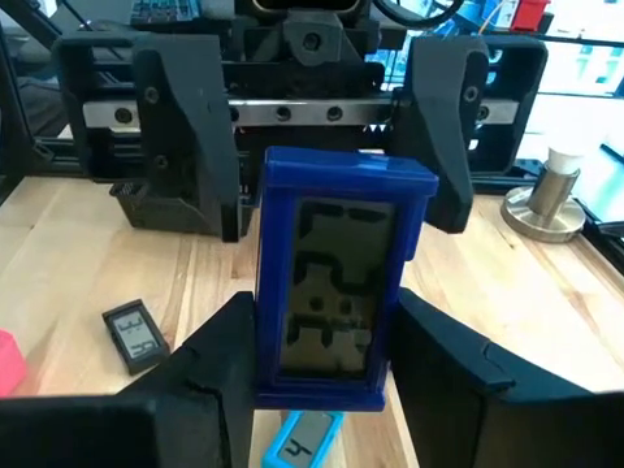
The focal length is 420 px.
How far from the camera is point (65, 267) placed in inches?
16.11

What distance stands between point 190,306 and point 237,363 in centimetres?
34.1

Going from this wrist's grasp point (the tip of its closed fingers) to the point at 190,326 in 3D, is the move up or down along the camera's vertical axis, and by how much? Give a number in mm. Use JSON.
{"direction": "down", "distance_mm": 65}

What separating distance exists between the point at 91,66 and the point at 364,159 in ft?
0.404

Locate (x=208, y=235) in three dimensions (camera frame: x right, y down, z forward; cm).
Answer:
(-11.8, 0.2, 47.4)

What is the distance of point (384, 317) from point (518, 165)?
2.142ft

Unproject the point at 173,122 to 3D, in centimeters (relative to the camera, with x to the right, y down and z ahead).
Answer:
(-4.8, -3.8, 14.2)

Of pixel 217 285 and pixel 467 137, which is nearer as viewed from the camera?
pixel 467 137

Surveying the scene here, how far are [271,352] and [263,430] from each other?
249mm

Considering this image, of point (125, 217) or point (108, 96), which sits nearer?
point (108, 96)

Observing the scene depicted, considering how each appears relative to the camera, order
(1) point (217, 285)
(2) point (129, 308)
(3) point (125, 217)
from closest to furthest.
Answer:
(2) point (129, 308)
(1) point (217, 285)
(3) point (125, 217)

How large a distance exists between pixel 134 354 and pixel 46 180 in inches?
12.81

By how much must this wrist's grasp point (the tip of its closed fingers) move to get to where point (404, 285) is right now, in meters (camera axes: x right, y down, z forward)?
(0.093, 0.036, 0.342)

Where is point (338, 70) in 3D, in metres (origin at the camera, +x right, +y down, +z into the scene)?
(0.010, -0.064, 0.165)

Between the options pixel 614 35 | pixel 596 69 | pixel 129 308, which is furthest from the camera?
pixel 596 69

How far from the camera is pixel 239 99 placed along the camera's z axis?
160mm

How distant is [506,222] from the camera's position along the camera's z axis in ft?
1.871

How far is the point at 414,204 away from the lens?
0.273 ft

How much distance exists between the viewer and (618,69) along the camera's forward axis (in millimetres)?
3431

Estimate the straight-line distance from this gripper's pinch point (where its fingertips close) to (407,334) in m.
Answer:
0.027

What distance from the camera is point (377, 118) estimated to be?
0.169m

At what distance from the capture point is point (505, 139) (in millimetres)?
184

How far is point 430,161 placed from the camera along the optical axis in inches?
4.55

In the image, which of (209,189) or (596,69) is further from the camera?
(596,69)

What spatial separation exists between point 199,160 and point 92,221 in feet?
1.389

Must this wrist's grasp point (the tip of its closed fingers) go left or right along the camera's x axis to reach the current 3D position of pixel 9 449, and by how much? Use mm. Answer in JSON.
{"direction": "left", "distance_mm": 31}

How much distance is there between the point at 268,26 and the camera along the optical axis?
164mm
